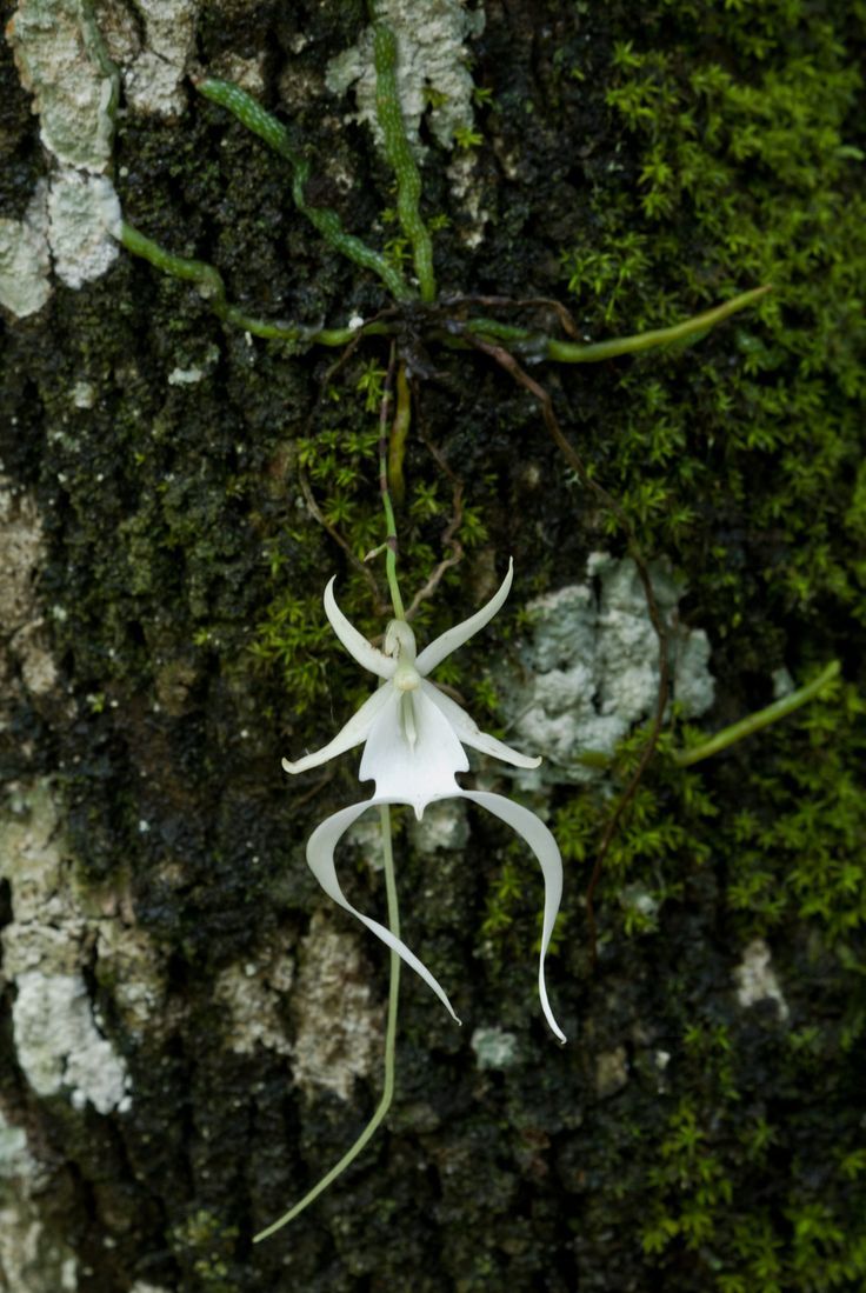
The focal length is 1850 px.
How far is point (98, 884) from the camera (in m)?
0.46
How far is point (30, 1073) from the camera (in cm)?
46.9
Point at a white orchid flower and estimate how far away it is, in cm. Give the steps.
Pixel: (422, 762)
Opposite edges: (330, 585), (559, 1039)
Apparent size = sqrt((559 - 330)^2 + (1039 - 585)^2) = 508 px
True size: about 10.4 cm
Depth = focal length * true size / apparent size = 1850 * 10.4 / 508 = 37.9 cm
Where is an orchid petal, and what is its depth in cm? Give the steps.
Pixel: (548, 871)
Opposite edges: (501, 795), (564, 1039)
Apparent size = sqrt((564 - 501)^2 + (1039 - 795)^2) = 252 px
True size: about 5.1 cm
Depth = focal length * true size / apparent size = 1850 * 5.1 / 252 = 37.4 cm
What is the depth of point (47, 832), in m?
0.46
